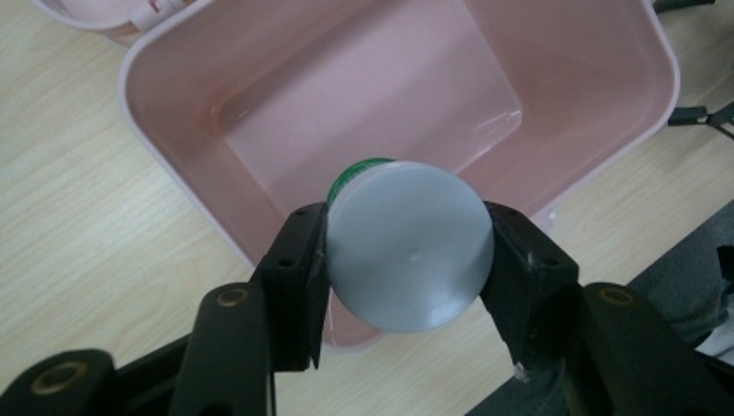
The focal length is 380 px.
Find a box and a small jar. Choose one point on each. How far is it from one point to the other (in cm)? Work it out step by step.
Box: at (175, 122), depth ≈ 18.7 cm
Small jar: at (407, 248), depth ≈ 8.7 cm
Difference in the image plane ≈ 11.7 cm
Depth difference = 18.7 − 8.7 = 10.0 cm
Distance = √(difference in the image plane² + depth difference²) = √(11.7² + 10.0²) = 15.4 cm
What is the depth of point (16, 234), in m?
0.256
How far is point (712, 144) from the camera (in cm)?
33.7
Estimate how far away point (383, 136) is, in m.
0.286
